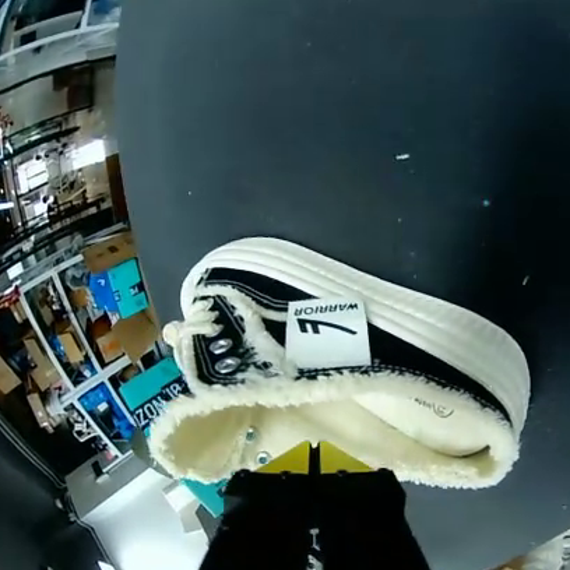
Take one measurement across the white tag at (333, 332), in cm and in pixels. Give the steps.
True size ≈ 3.4 cm
Opposite edges: (285, 335), (366, 331)
Size in the image = √((366 - 285)² + (335 - 331)²) = 81 px
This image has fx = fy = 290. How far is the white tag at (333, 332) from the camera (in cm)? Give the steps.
Distance from the camera = focal length × true size / size in the image = 290 × 3.4 / 81 = 12.2 cm
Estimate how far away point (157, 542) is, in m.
2.501
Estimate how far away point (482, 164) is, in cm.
8.8
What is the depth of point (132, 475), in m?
3.068
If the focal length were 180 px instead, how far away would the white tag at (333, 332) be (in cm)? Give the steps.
Distance from the camera = focal length × true size / size in the image = 180 × 3.4 / 81 = 7.6 cm
